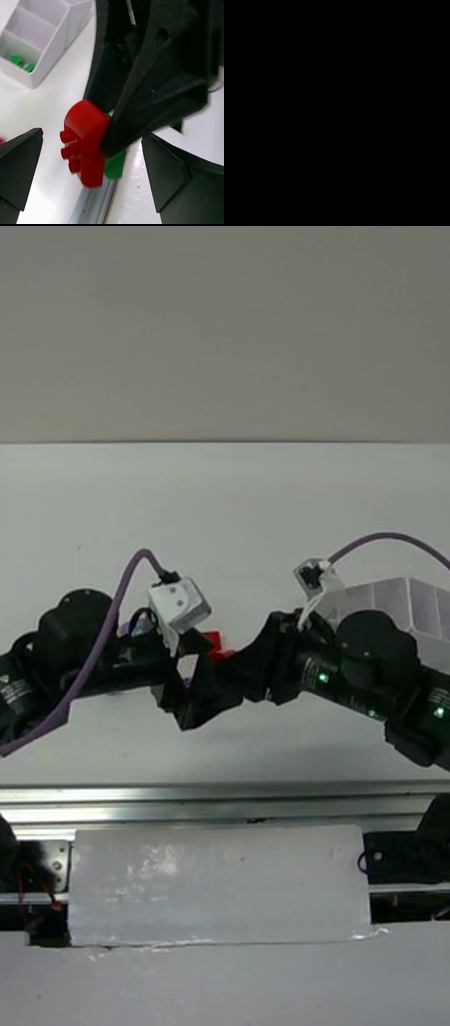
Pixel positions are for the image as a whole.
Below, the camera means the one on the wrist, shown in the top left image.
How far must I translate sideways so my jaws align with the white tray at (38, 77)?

left: 12.9 centimeters

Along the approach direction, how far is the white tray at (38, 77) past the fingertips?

23.6 centimeters

